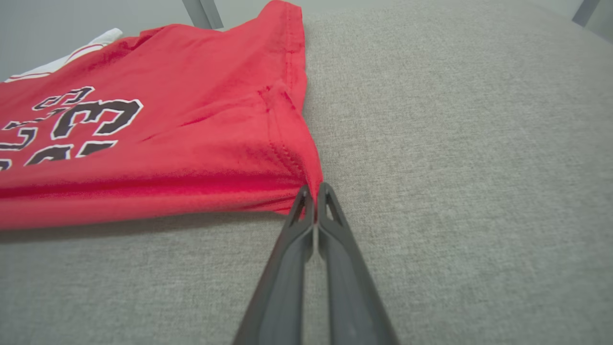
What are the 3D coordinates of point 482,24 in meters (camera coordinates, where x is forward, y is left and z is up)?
(0.224, -0.171, 0.145)

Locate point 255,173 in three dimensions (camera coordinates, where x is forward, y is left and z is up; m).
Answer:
(0.124, 0.027, -0.001)

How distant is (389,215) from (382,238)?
0.012 m

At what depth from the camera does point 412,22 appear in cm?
23.9

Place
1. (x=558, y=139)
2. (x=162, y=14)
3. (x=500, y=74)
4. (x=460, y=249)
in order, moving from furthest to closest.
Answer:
(x=162, y=14) > (x=500, y=74) > (x=558, y=139) > (x=460, y=249)

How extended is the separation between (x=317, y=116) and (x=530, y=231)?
0.130 m

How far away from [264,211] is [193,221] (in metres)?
0.040

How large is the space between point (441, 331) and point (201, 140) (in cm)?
14.5

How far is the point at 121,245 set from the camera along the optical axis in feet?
0.413

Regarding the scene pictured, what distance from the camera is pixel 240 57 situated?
0.655 feet

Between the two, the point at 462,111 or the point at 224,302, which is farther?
the point at 462,111

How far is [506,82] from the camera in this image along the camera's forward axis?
16.6 centimetres

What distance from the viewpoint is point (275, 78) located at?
7.20 inches

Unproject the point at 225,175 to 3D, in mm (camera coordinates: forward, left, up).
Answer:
(125, 43, -2)

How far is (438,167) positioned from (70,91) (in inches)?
12.86

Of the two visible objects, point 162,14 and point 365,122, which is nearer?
point 365,122

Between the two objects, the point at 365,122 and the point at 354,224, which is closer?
the point at 354,224

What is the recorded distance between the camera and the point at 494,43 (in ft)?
0.653

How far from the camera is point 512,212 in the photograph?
0.367ft

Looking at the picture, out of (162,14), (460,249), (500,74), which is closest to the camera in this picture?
(460,249)

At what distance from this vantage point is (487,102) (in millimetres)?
155

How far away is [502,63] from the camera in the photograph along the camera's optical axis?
0.590 ft

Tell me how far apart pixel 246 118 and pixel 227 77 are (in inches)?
2.47
